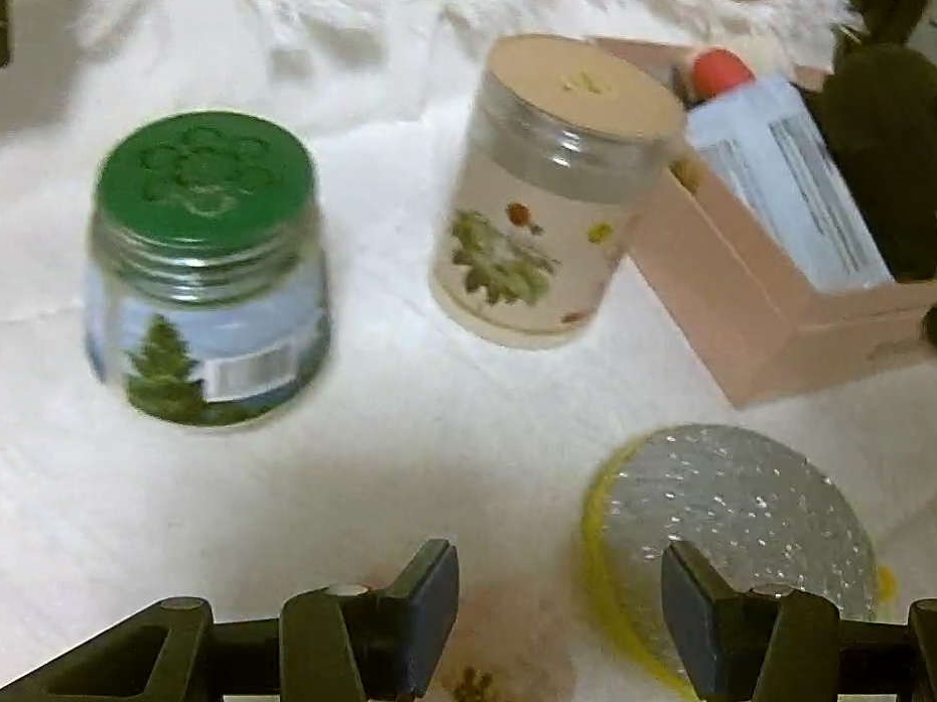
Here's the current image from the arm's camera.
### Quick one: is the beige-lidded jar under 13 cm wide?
Yes

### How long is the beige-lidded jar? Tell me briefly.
About 11.7 cm, I think.

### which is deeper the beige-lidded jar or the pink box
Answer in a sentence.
That would be the pink box.

